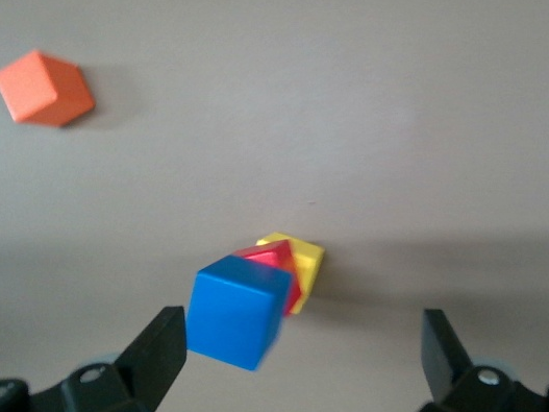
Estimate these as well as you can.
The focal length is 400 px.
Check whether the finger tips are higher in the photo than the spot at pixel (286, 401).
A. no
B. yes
B
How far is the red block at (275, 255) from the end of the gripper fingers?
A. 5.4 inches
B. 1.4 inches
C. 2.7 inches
A
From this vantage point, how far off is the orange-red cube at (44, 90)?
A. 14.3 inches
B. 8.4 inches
A
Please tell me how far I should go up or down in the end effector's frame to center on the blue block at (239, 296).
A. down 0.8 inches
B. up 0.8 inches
A
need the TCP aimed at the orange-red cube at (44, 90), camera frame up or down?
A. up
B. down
A
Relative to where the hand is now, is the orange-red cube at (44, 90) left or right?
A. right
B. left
B
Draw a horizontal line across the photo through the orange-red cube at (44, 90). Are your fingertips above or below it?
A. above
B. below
B
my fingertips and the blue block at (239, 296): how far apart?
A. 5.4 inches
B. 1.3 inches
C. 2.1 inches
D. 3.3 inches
D
